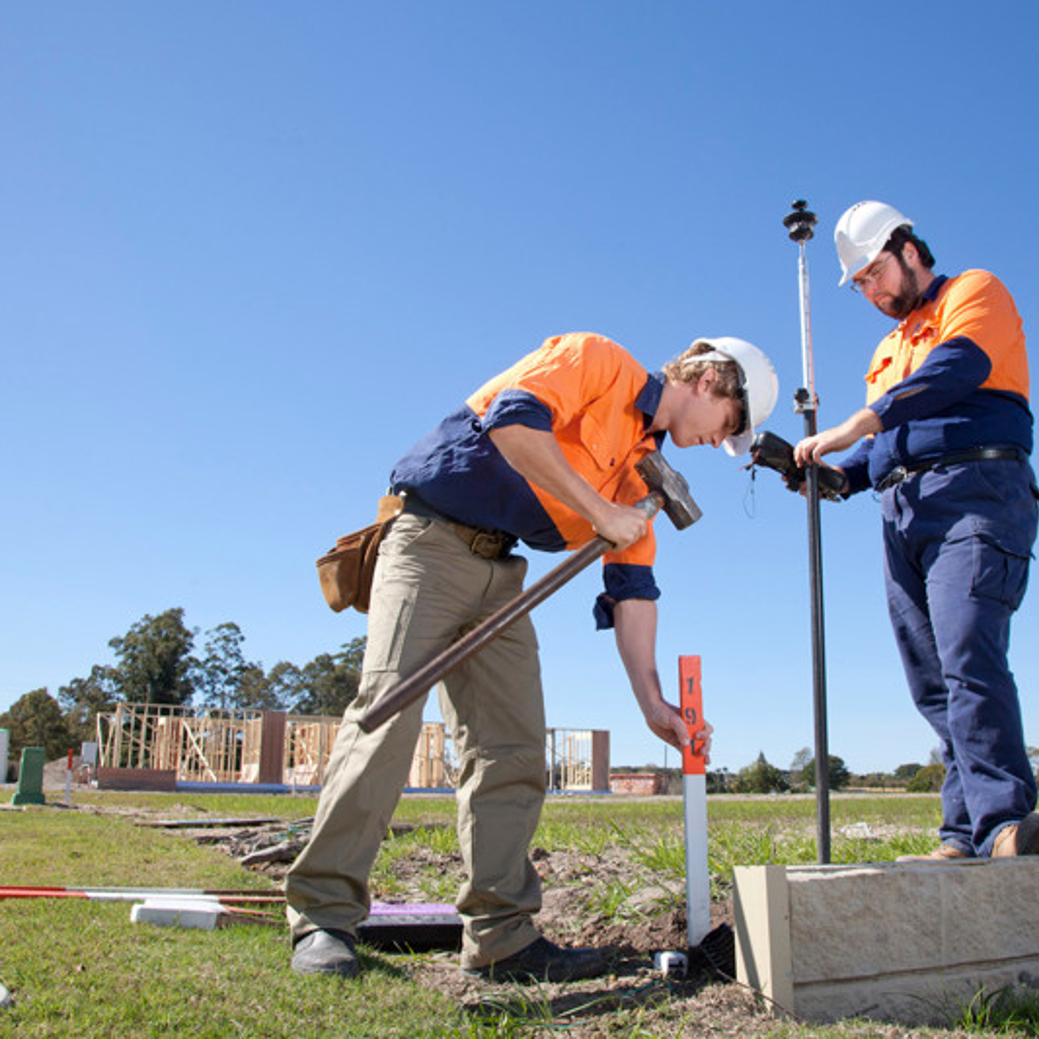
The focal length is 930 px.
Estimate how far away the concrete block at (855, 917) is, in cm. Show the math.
Edge pixels: (790, 923), (941, 923)
Actual span: about 34.6 cm
Span in pixels = 941 - 790 = 151 px
Distance = focal length * actual span / span in pixels = 930 * 34.6 / 151 = 213.1 cm
